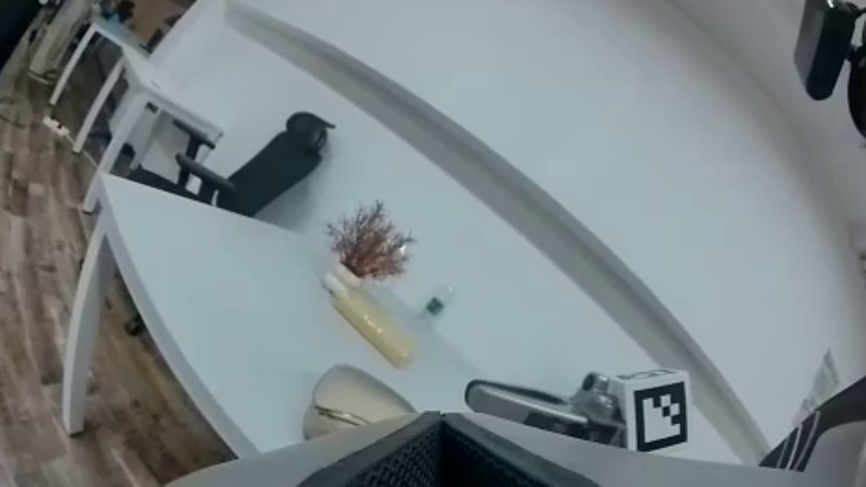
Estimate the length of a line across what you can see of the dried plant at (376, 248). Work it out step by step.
Actual size ~ 21.0 cm
Opposite edges: (346, 215), (398, 273)
Size in the image = sqrt((398 - 346)**2 + (273 - 215)**2) = 78 px
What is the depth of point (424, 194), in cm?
121.1
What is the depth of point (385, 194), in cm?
123.0
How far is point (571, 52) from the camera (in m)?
1.01
